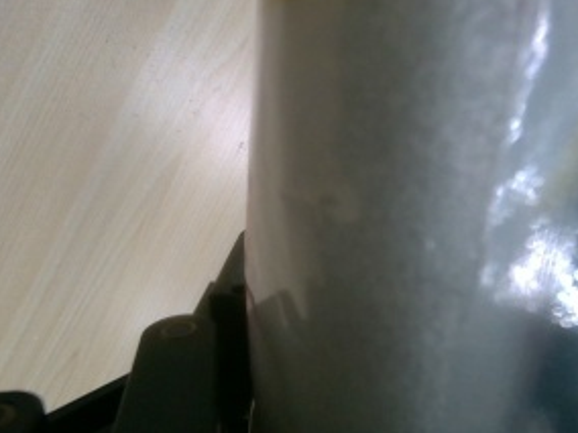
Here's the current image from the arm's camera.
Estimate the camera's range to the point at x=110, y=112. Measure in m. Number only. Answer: 0.227
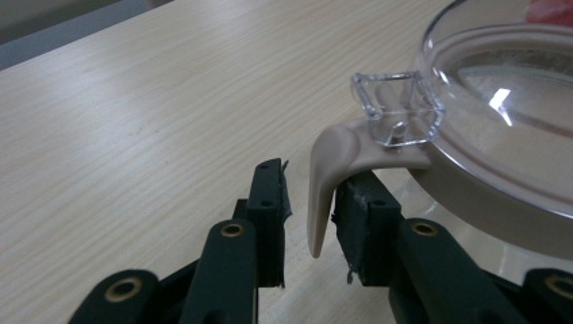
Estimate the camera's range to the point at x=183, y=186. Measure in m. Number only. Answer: 0.192
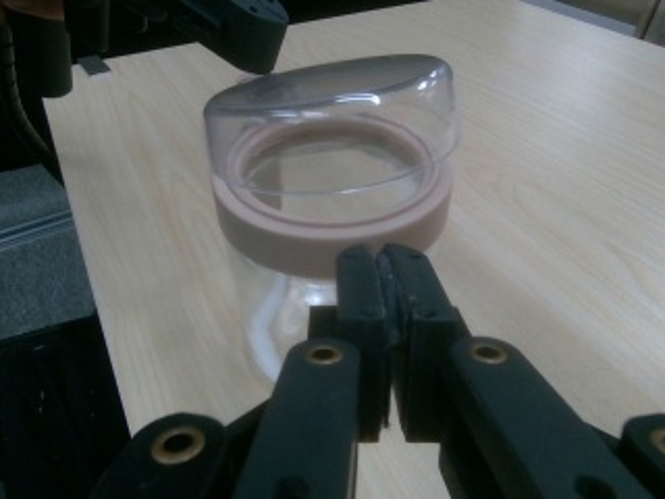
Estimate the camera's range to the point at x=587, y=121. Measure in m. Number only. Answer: 0.361
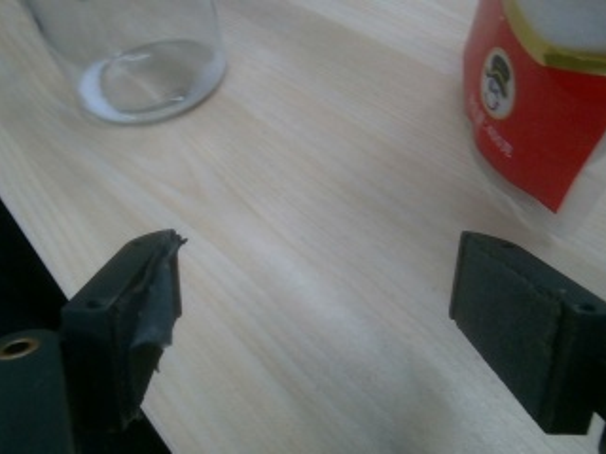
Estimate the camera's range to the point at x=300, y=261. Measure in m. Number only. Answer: 0.148
